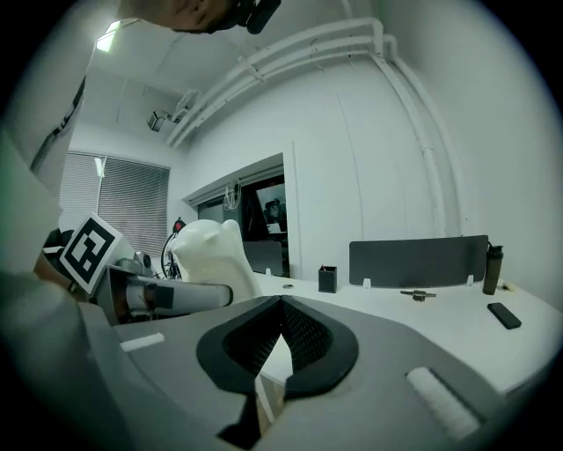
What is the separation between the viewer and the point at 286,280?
828 mm

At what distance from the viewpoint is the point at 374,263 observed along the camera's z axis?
57.0 centimetres

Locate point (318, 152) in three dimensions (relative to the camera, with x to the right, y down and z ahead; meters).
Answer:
(0.285, -0.595, 0.964)

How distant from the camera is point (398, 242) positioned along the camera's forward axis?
1.665ft

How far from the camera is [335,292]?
23.83 inches

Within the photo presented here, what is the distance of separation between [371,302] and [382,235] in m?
0.483

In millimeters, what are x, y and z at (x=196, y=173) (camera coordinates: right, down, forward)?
(-1475, -917, 1969)

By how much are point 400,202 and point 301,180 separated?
73.8 centimetres

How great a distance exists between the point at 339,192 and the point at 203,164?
209.4 centimetres

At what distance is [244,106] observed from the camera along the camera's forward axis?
1447 mm

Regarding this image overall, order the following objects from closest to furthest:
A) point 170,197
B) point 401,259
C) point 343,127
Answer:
point 401,259 → point 343,127 → point 170,197

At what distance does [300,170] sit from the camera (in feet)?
3.402

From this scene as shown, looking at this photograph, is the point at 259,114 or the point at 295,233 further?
the point at 259,114

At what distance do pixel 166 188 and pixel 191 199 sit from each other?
0.527 meters

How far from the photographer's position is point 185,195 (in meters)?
2.167

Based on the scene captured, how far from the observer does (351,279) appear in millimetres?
632

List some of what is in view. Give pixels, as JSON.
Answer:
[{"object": "figurine", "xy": [212, 255]}]
